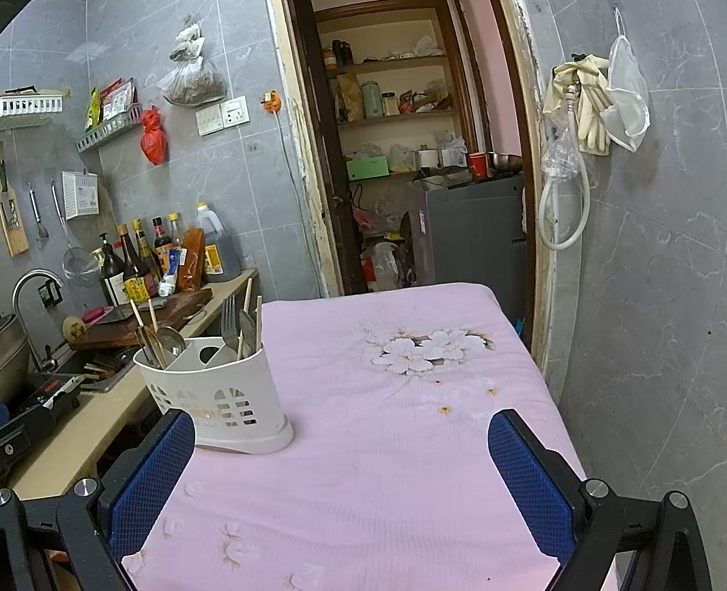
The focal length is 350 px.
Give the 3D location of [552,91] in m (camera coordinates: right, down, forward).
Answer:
(0.529, -0.564, 0.742)

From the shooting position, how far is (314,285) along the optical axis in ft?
3.648

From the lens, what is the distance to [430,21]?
1.796m

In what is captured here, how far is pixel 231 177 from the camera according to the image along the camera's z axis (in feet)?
3.208

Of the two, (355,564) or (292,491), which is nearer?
(355,564)

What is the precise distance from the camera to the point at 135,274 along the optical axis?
90.0 cm

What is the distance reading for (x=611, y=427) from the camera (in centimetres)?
79.3

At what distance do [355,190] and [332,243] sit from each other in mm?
1204

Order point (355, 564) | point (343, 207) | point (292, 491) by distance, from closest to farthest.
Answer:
1. point (355, 564)
2. point (292, 491)
3. point (343, 207)

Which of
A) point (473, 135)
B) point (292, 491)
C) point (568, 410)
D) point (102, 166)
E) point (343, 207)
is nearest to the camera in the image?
point (292, 491)

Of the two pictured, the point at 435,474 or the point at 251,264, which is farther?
the point at 251,264

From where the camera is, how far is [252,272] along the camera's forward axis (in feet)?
3.469

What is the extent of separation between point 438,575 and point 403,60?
240.1 cm

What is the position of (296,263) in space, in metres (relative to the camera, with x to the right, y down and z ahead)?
(-0.211, -0.103, 1.082)

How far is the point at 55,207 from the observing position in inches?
29.43

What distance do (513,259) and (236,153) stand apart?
1.159 metres

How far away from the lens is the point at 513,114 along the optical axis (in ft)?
4.538

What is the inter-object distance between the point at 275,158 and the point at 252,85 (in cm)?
24.9

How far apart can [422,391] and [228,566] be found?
0.310 metres

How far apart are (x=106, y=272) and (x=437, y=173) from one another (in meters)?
1.831

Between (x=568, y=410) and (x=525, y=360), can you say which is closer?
(x=525, y=360)

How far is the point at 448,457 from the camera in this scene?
32.8cm

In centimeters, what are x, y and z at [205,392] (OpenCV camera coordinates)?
(-16.9, 10.3, 33.9)
